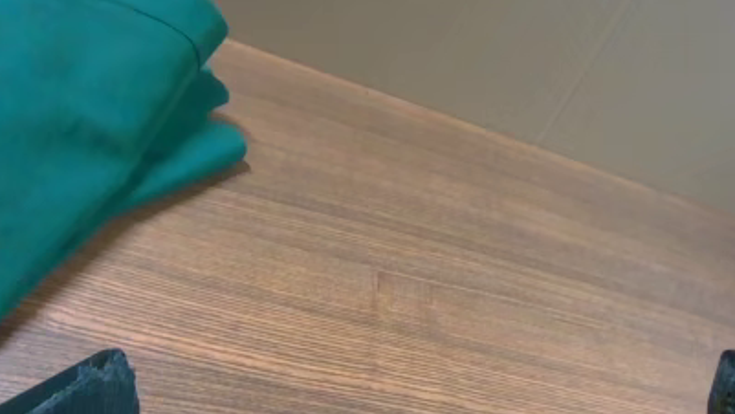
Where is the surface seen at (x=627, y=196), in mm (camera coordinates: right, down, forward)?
(289, -11, 636)

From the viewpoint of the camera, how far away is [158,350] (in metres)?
0.292

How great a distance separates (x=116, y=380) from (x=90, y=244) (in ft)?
0.836

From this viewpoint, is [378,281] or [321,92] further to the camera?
[321,92]

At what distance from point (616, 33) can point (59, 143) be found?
1.657ft

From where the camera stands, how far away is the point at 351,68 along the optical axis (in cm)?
60.9

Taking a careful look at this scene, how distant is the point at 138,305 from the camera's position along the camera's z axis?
307 mm

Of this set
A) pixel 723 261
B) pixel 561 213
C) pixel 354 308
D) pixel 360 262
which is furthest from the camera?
pixel 723 261

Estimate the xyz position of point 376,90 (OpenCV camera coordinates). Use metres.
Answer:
(0.010, -0.122, 0.617)

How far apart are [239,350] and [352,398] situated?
0.201 feet

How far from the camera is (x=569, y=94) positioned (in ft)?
2.022

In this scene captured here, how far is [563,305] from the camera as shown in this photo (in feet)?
1.421

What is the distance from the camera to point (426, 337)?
1.171ft

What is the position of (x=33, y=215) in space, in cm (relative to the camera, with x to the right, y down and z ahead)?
(-15.2, 0.3, 28.9)

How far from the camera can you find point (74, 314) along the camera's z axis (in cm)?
29.2

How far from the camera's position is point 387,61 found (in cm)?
60.3

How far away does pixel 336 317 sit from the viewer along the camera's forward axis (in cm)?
34.6

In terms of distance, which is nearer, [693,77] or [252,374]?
[252,374]

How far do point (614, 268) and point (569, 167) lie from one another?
6.56 inches

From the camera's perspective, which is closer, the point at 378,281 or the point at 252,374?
the point at 252,374

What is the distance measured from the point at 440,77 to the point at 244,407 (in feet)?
1.375

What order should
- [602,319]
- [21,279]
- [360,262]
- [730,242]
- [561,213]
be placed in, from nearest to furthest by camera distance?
[21,279] → [360,262] → [602,319] → [561,213] → [730,242]

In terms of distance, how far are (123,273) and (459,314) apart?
0.197 metres
